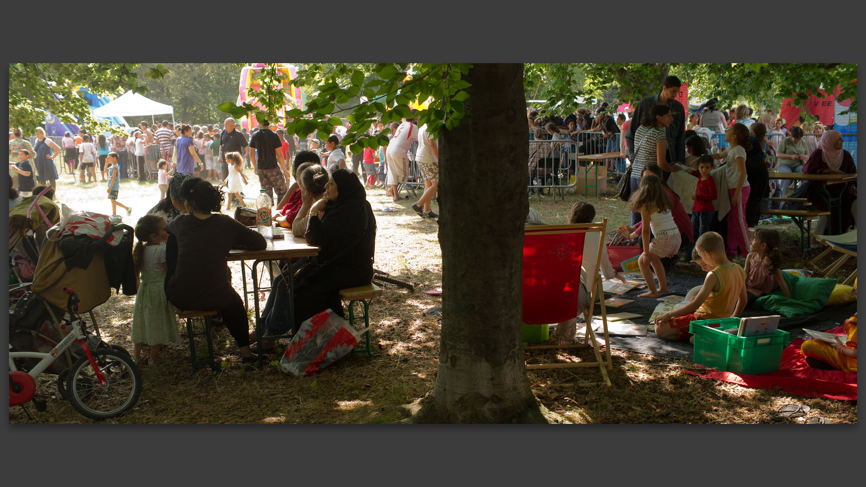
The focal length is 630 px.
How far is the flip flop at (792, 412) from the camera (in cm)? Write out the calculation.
Edge pixels: (770, 416), (809, 406)
Physical size ≈ 23.4 cm
Apparent size = √((809 - 770)² + (416 - 406)²) = 40 px
Depth = focal length × physical size / apparent size = 630 × 23.4 / 40 = 368.6 cm
